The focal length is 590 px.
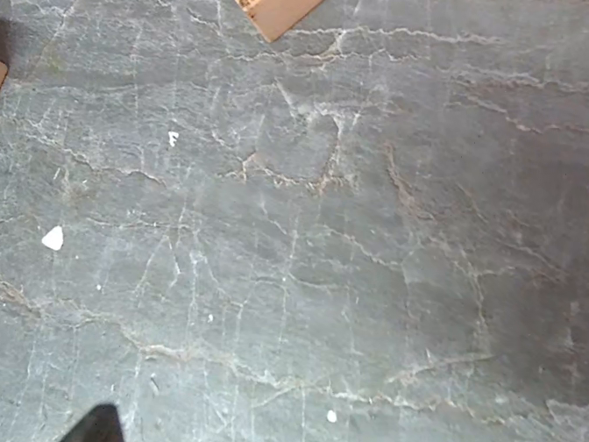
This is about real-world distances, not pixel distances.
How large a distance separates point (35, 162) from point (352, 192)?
134 mm

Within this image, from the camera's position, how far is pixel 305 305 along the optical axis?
8.59 inches

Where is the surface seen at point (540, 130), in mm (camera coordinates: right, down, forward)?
(88, -30, 200)

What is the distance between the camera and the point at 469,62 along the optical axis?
20.9 centimetres

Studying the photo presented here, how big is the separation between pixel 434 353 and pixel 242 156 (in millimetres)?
97

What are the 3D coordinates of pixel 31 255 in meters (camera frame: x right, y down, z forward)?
(-0.102, 0.010, 0.251)

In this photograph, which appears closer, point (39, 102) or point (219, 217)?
point (219, 217)

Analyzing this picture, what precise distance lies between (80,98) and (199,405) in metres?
0.125

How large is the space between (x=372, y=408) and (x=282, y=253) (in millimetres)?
58

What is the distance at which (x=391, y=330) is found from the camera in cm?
20.9

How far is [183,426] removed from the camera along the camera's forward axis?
22.6 cm

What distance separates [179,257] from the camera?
234 mm

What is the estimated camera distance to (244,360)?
0.222 metres

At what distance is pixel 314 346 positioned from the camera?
21.6 centimetres

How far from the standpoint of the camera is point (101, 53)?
0.254 metres

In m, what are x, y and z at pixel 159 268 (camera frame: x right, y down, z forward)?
(-0.050, 0.015, 0.235)

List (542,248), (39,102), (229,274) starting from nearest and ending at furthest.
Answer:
(542,248) < (229,274) < (39,102)

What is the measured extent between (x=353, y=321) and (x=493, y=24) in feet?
0.371

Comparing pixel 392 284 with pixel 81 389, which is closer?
pixel 392 284

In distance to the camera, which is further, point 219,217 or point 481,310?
point 219,217

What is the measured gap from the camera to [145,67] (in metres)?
0.247

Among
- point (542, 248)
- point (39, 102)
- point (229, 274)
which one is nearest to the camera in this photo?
point (542, 248)

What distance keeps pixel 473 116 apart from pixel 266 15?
0.084m
